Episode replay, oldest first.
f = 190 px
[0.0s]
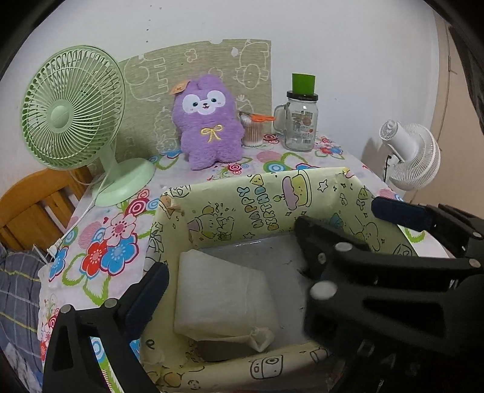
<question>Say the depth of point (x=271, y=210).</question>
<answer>191mm</answer>
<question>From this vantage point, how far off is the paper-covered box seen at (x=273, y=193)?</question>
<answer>179mm</answer>
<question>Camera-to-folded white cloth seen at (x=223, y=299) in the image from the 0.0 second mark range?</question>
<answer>123mm</answer>
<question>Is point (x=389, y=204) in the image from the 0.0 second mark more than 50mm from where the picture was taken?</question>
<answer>Yes</answer>
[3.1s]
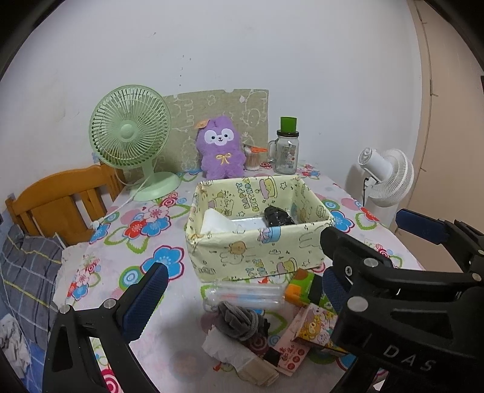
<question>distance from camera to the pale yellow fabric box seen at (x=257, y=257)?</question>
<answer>237mm</answer>
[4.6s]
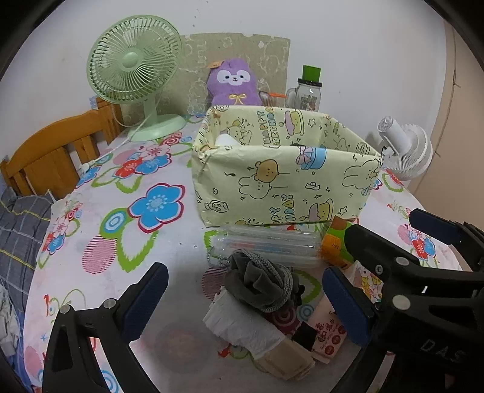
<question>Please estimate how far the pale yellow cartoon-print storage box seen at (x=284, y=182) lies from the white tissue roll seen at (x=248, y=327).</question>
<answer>123mm</answer>
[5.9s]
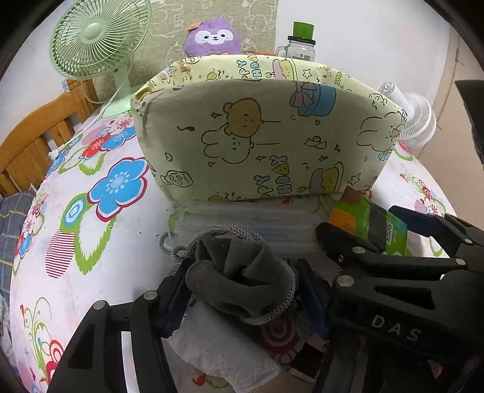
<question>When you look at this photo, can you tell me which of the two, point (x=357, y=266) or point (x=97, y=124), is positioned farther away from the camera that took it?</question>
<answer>Point (x=97, y=124)</answer>
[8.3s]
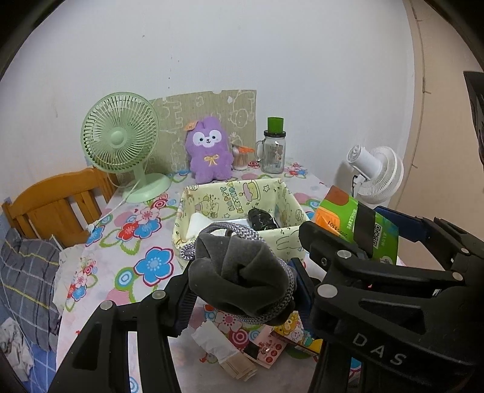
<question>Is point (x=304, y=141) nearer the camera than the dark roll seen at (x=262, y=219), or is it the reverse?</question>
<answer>The dark roll seen at (x=262, y=219)</answer>
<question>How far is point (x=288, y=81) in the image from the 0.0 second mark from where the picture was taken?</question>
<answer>407mm</answer>
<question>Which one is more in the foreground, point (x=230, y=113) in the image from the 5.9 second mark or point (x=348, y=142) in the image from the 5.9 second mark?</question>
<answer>Point (x=230, y=113) in the image from the 5.9 second mark</answer>
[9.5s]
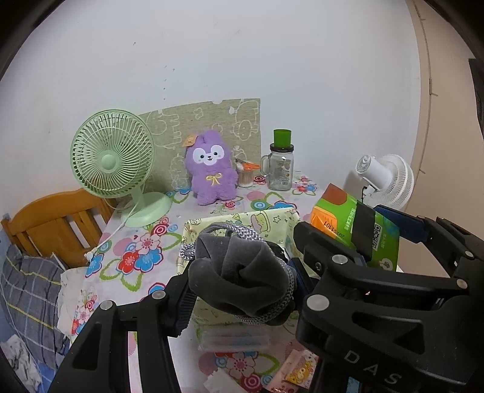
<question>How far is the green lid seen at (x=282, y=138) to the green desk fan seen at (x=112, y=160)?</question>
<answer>434mm</answer>
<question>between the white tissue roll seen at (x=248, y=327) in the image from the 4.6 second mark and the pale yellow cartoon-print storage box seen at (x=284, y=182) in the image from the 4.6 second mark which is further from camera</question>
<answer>The pale yellow cartoon-print storage box</answer>
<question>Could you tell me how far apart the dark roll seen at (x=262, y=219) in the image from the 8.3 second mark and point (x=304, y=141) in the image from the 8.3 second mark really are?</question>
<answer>523mm</answer>
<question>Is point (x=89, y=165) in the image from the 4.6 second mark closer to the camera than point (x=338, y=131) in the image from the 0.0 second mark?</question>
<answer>Yes</answer>
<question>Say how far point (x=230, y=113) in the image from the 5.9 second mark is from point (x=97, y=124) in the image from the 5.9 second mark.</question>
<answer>395mm</answer>
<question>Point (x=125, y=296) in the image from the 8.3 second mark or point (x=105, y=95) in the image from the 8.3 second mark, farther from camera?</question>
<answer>Point (x=105, y=95) in the image from the 8.3 second mark</answer>
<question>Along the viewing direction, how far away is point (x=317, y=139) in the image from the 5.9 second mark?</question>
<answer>104mm</answer>
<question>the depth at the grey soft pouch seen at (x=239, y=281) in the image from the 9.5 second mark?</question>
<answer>76mm</answer>
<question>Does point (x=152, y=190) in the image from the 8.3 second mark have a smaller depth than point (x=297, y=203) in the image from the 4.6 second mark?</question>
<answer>No</answer>
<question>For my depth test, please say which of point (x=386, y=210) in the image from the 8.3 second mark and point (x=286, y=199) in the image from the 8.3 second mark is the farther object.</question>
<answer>Point (x=286, y=199) in the image from the 8.3 second mark</answer>
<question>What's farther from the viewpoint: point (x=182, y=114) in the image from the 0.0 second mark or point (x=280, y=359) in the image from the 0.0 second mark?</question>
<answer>Point (x=182, y=114) in the image from the 0.0 second mark</answer>
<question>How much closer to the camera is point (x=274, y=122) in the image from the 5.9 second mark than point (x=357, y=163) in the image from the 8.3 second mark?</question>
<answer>561mm</answer>
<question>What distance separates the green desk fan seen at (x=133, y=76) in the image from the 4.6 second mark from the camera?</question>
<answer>247mm</answer>
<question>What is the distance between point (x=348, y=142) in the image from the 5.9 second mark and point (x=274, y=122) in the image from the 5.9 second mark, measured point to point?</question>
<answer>57mm</answer>
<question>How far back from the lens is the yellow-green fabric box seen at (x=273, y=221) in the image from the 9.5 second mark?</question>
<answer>329mm</answer>
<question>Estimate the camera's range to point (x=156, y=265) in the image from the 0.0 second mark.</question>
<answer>96mm</answer>
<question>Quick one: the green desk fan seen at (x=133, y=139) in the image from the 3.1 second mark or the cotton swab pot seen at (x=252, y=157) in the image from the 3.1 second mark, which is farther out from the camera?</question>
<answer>The cotton swab pot</answer>
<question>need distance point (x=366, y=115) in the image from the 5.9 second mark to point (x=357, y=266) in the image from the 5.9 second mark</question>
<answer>92mm</answer>
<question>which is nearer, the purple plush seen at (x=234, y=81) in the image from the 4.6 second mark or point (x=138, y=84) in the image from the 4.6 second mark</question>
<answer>Point (x=138, y=84) in the image from the 4.6 second mark</answer>
